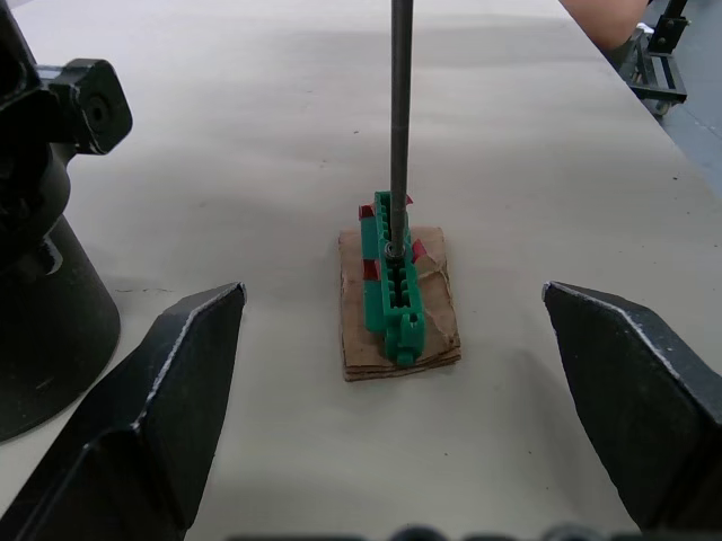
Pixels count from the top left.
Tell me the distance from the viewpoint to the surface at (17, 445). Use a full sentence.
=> From the viewpoint of this photo, the surface at (17, 445) is 88 millimetres away.
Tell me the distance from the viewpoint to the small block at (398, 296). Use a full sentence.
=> From the viewpoint of this photo, the small block at (398, 296) is 99 millimetres away.
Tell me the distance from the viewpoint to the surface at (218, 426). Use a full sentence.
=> From the viewpoint of this photo, the surface at (218, 426) is 86 millimetres away.
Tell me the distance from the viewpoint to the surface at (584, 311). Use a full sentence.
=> From the viewpoint of this photo, the surface at (584, 311) is 83 millimetres away.
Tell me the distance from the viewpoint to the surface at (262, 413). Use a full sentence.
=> From the viewpoint of this photo, the surface at (262, 413) is 92 millimetres away.
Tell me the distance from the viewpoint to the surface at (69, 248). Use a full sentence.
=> From the viewpoint of this photo, the surface at (69, 248) is 85 millimetres away.
